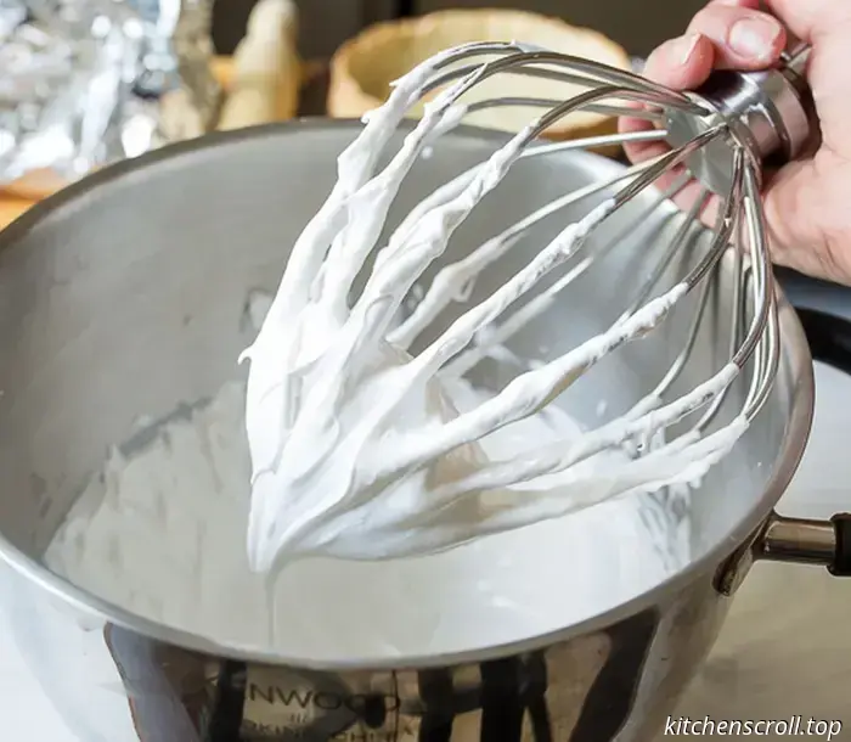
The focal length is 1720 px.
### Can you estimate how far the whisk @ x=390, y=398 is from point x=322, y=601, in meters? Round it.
About 0.10 m.

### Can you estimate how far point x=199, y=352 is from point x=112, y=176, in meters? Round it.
About 0.08 m.

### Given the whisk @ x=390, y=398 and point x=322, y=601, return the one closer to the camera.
The whisk @ x=390, y=398.

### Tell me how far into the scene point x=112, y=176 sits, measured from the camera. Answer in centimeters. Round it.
About 48 cm.

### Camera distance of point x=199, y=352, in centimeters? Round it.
About 54 cm.

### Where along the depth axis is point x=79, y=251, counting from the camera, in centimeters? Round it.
About 48 cm.

